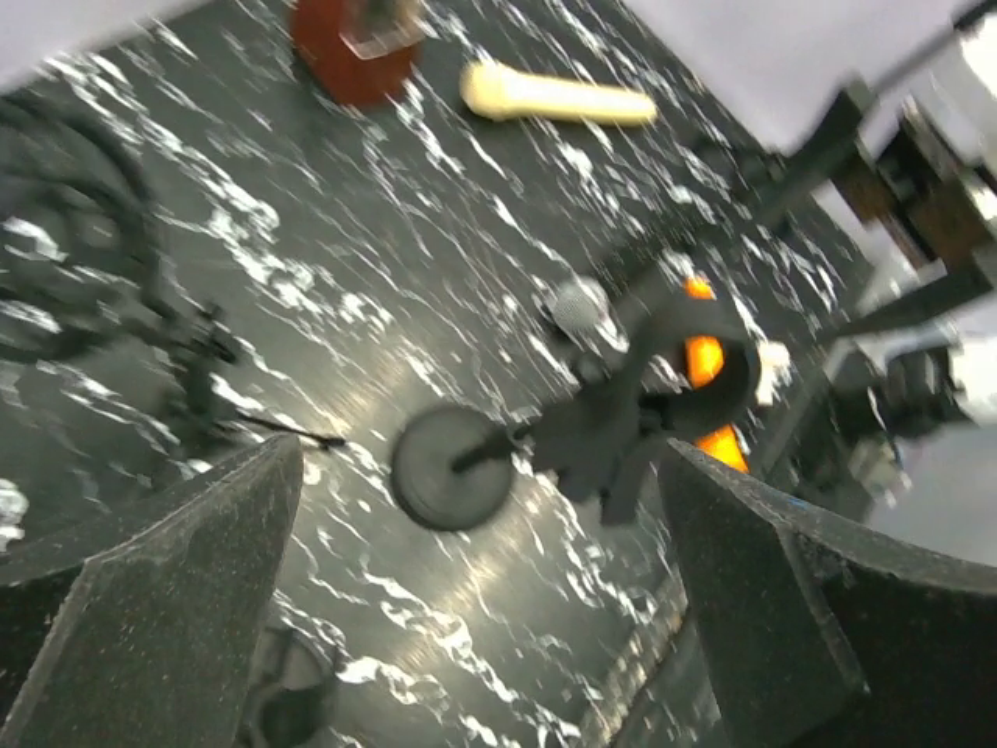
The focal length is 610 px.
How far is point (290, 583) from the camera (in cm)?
45.7
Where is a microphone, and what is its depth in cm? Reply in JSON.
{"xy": [496, 92], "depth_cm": 61.8}
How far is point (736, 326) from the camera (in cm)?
21.0
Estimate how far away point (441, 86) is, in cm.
64.5
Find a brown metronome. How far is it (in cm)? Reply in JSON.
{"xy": [359, 45], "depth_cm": 53.9}
